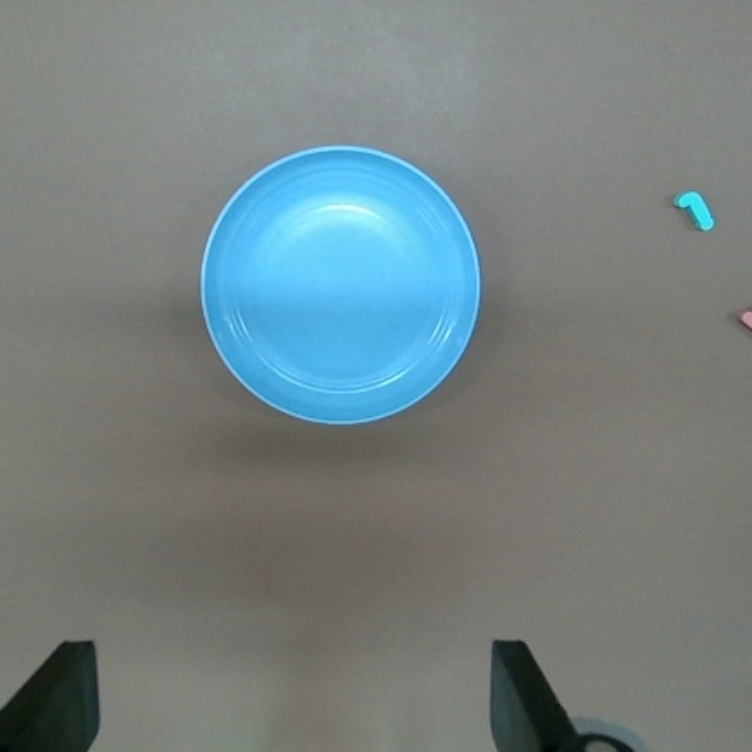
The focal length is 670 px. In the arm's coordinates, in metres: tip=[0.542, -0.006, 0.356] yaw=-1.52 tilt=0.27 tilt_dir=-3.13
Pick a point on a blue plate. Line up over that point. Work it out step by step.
Blue plate: at (342, 285)
Spot straight below the gripper: (328, 317)
Offset right in the image ~ 0.011 m
Offset up in the image ~ 0.023 m
Image right, in the arm's axes = (cos(yaw), sin(yaw)) = (cos(-1.52), sin(-1.52)) = (0.051, -0.999)
Image up, in the arm's axes = (-sin(yaw), cos(yaw)) = (0.999, 0.051)
Move = offset right * image right + offset up * image up = 0.011 * (0.051, -0.999) + 0.023 * (0.999, 0.051) = (0.024, -0.010) m
Target = tip + move = (0.542, -0.006) + (0.024, -0.010) = (0.566, -0.016) m
Length of the move = sqrt(0.024**2 + (-0.010)**2) = 0.026 m
Lined up before the move (within 0.02 m)? 0.026 >= 0.02, so no
